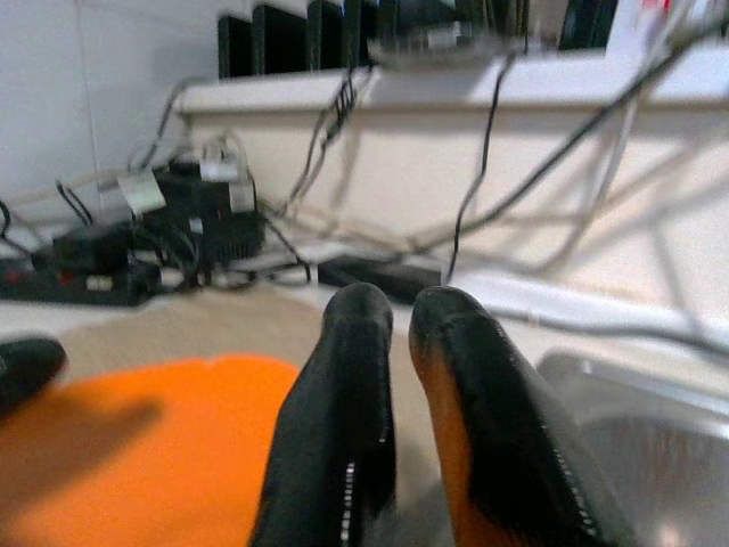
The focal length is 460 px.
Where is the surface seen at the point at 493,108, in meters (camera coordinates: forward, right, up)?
(0.415, 0.120, 0.145)

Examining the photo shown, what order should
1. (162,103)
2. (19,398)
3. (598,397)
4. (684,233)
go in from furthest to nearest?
(162,103) → (684,233) → (598,397) → (19,398)

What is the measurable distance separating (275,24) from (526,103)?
423 millimetres

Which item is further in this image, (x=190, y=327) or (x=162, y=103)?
(x=162, y=103)

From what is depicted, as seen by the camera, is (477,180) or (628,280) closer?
(628,280)

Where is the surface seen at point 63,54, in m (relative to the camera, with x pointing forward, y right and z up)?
(0.623, -0.413, 0.293)

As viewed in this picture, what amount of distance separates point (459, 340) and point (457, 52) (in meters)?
0.393

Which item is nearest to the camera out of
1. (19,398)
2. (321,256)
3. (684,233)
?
(19,398)

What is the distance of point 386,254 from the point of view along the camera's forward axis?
0.524m

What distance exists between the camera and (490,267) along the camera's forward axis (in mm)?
478

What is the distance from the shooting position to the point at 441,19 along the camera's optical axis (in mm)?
413

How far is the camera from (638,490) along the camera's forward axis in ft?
0.956

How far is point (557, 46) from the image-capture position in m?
0.435

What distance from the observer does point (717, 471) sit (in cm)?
28.5

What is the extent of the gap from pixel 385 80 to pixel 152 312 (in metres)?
0.338

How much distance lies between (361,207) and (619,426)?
365 mm

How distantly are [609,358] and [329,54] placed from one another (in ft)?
1.672

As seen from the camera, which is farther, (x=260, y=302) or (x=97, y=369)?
(x=260, y=302)

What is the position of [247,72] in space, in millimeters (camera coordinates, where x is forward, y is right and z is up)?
(714, -182, 307)

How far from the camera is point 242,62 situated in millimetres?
711

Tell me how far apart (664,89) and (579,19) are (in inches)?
4.98

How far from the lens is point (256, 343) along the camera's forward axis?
377mm

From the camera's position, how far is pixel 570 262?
1.406 ft
